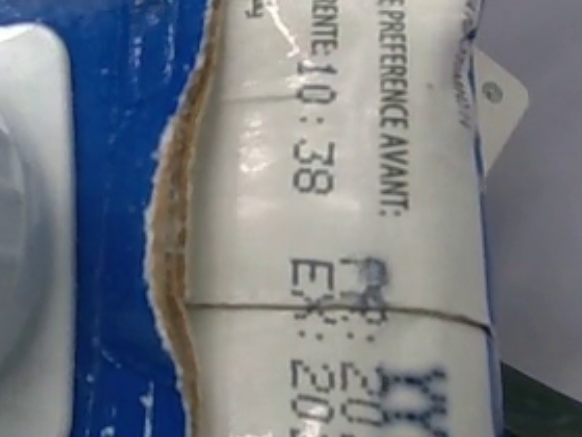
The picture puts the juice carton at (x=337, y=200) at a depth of 6 centimetres.
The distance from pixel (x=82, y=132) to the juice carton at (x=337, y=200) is 2 centimetres.
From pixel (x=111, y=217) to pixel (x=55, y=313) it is 1 centimetre.
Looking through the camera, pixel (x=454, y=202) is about 7 centimetres away.
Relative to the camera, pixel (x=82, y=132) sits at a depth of 7 centimetres.
